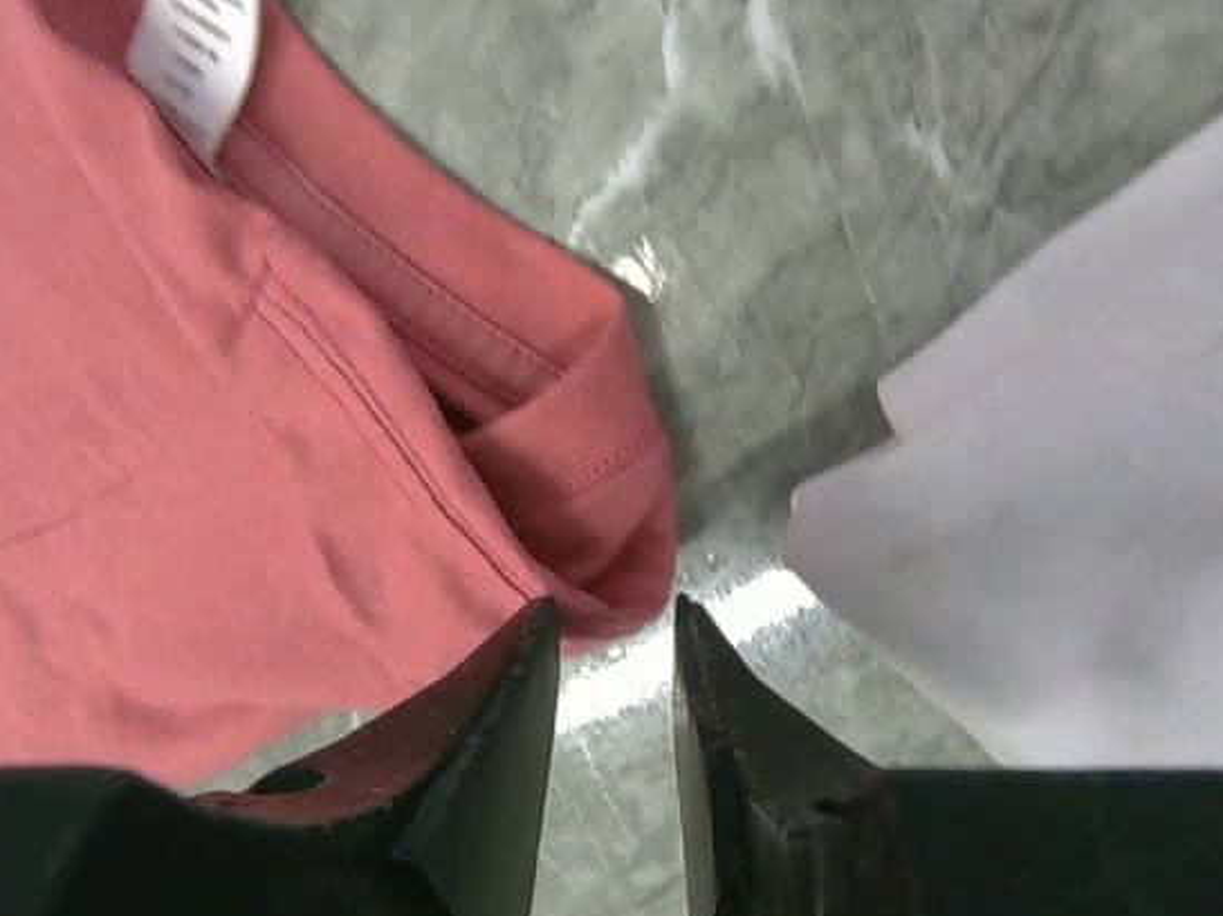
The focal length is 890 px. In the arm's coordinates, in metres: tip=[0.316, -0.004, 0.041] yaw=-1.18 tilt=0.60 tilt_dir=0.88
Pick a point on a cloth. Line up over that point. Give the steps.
Cloth: pixel (270, 427)
Going straight down, the gripper lands at: (637, 592)
Error right in the picture ~ -0.076 m
Error up in the picture ~ 0.025 m
Picture right, in the arm's axes = (cos(yaw), sin(yaw)) = (cos(-1.18), sin(-1.18)) = (0.381, -0.925)
Picture up, in the arm's axes = (-sin(yaw), cos(yaw)) = (0.925, 0.381)
Move = error right * picture right + error up * picture up = -0.076 * (0.381, -0.925) + 0.025 * (0.925, 0.381) = (-0.006, 0.080) m
Target = tip + move = (0.316, -0.004) + (-0.006, 0.080) = (0.310, 0.076) m
Distance to move = sqrt((-0.006)**2 + 0.080**2) = 0.080 m
Already lined up (within 0.02 m)? 0.080 >= 0.02, so no
